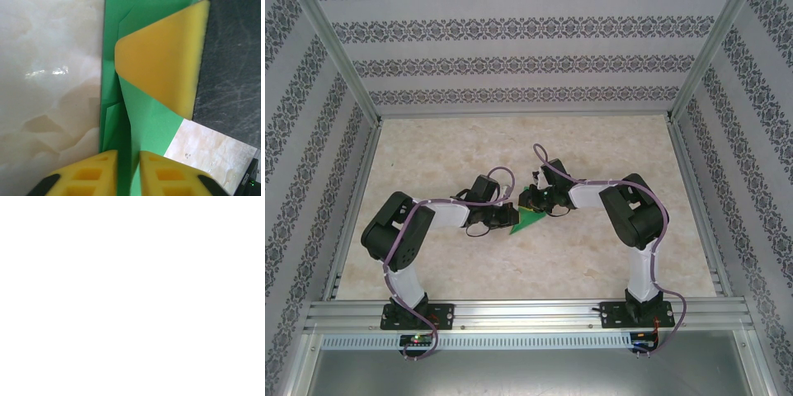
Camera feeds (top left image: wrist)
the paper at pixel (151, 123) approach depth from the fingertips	25 millimetres
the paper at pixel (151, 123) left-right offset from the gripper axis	15 millimetres right
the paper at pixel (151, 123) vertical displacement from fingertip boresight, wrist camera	7 millimetres up
